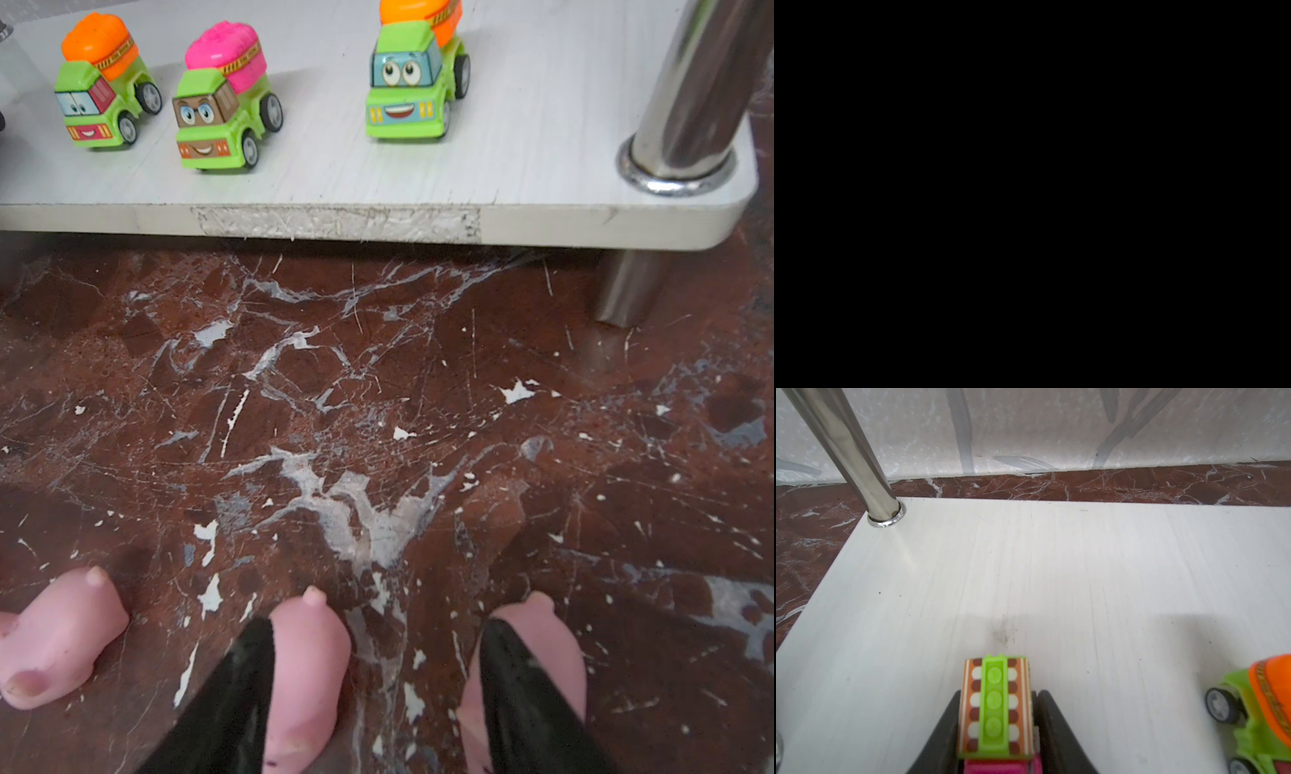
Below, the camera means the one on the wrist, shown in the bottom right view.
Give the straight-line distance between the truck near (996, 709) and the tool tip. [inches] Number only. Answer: 0.8
